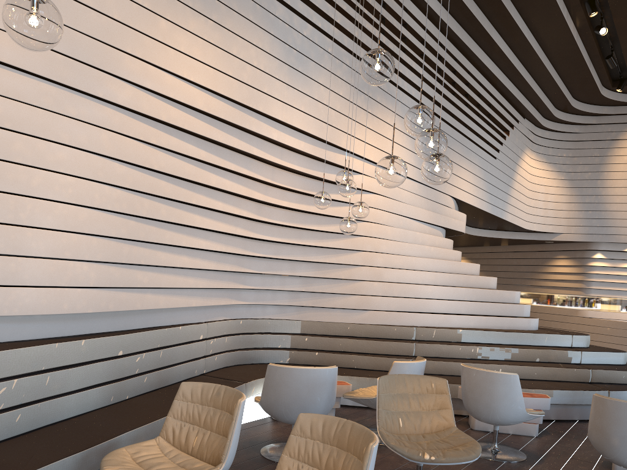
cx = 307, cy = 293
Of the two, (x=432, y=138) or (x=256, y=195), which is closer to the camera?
(x=432, y=138)

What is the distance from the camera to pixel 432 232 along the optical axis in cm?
803

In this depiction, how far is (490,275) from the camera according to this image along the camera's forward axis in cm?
1585

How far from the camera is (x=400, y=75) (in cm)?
706

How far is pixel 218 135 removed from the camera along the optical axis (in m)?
4.55

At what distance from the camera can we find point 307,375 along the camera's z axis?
13.2 ft

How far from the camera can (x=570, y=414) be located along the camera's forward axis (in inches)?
241

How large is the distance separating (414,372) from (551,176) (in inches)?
391

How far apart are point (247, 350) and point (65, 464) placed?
339 cm

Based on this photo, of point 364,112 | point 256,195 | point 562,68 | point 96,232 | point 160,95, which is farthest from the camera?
point 562,68

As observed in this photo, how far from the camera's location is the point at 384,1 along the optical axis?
661 cm

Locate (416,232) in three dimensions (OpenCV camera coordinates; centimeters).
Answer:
(150, -84, 739)

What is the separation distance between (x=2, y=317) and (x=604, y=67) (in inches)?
457

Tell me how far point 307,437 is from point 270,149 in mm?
3306

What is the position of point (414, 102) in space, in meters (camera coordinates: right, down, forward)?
(1.45, -2.58, 7.30)

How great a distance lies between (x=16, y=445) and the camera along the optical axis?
3039 mm

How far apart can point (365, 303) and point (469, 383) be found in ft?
7.32

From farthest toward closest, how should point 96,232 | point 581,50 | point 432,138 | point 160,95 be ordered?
point 581,50, point 160,95, point 96,232, point 432,138

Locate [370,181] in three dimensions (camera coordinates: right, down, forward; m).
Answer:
(0.77, -1.36, 6.54)

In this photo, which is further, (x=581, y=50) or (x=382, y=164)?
(x=581, y=50)

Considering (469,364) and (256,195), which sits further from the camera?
(469,364)

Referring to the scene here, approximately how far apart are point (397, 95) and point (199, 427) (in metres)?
5.32

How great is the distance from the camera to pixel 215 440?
3.03 m
